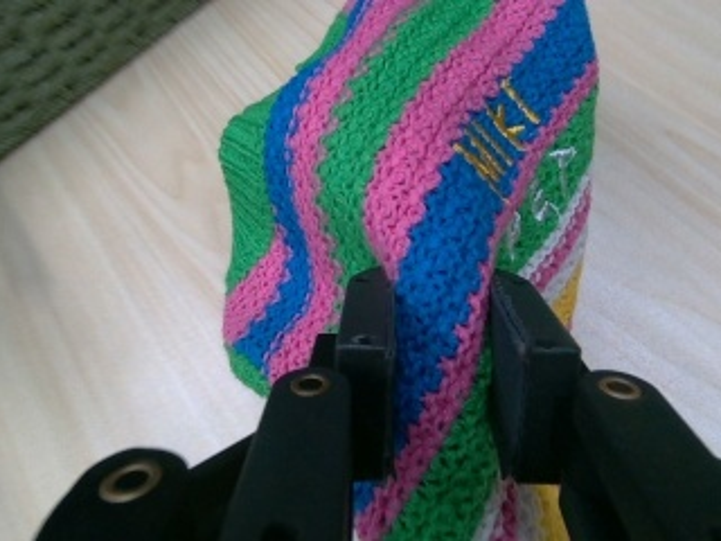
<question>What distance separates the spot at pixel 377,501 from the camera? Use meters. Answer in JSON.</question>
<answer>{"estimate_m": 0.087}</answer>
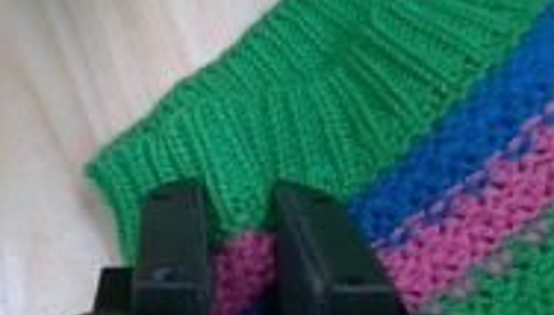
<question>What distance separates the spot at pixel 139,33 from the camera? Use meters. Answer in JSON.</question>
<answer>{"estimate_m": 0.131}</answer>
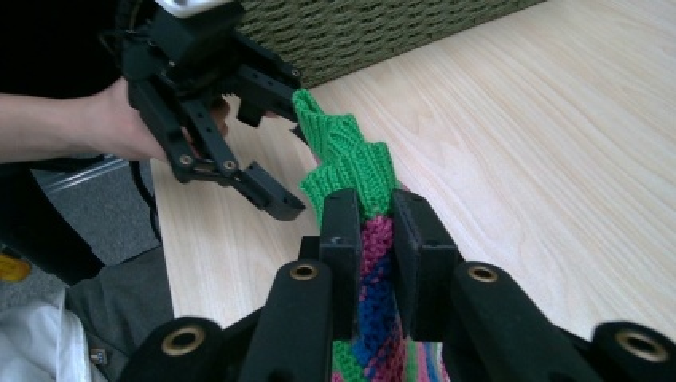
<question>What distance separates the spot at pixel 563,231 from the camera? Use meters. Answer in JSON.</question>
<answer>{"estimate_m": 0.244}</answer>
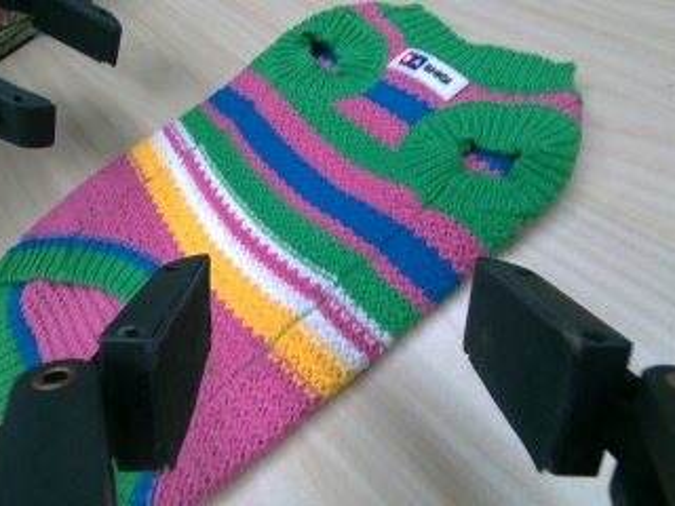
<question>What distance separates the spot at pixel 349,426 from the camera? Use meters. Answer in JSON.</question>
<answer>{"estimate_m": 0.153}</answer>
